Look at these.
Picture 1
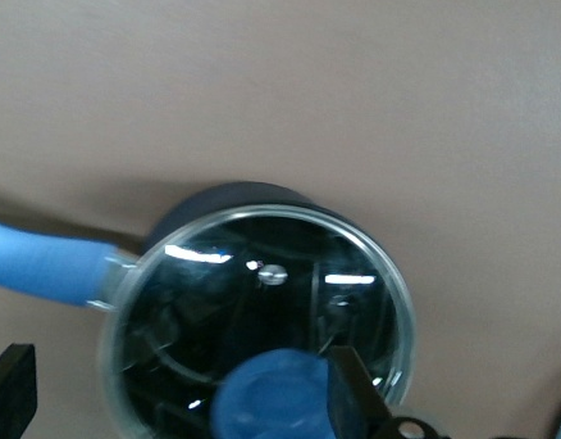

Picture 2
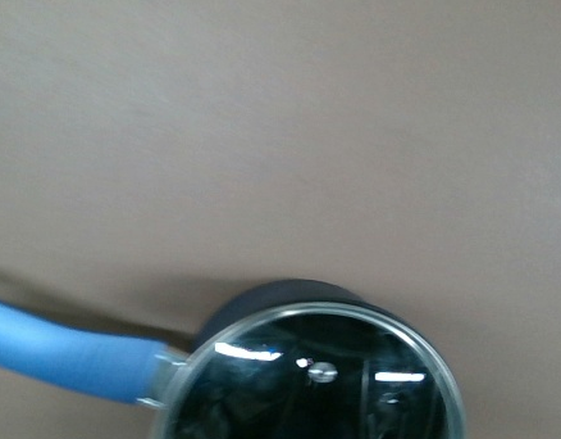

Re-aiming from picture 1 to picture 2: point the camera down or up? up
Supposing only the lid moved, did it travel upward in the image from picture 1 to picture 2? no
